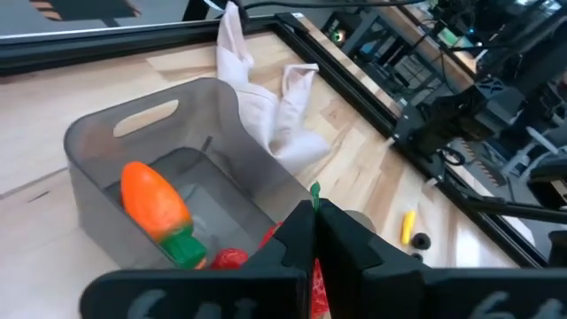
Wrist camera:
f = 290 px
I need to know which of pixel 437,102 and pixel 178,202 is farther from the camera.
Pixel 437,102 is the farther one.
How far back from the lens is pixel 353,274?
Somewhere near 2.5 inches.
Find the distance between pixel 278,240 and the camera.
About 2.8 inches.
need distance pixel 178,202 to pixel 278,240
Roughly 6.2 inches.
